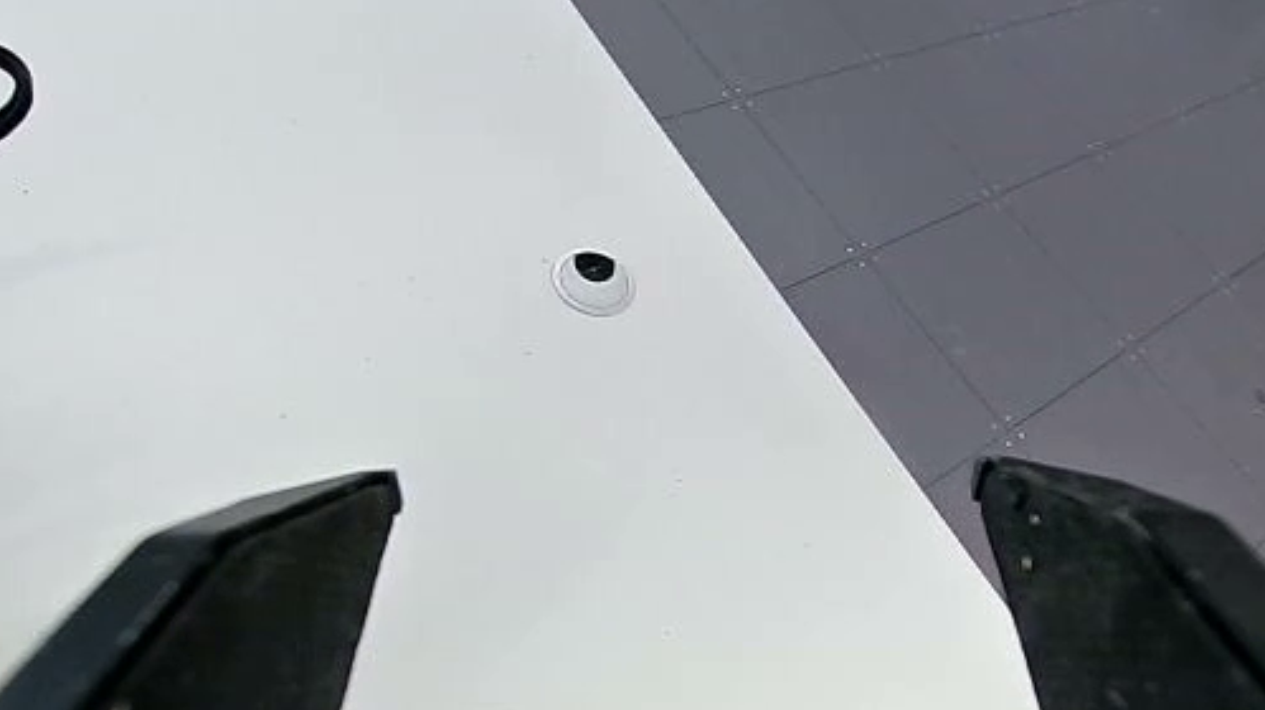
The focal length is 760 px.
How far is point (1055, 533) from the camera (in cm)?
8.3
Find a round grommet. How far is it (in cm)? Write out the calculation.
Position in the image: (589, 280)
Edge pixels: (553, 282), (632, 282)
Size in pixels = 632 - 553 = 79 px
Physical size: about 5.3 cm
Depth = focal length * physical size / size in pixels = 760 * 5.3 / 79 = 51.0 cm
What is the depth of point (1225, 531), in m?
0.068
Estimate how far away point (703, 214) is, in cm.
57.8
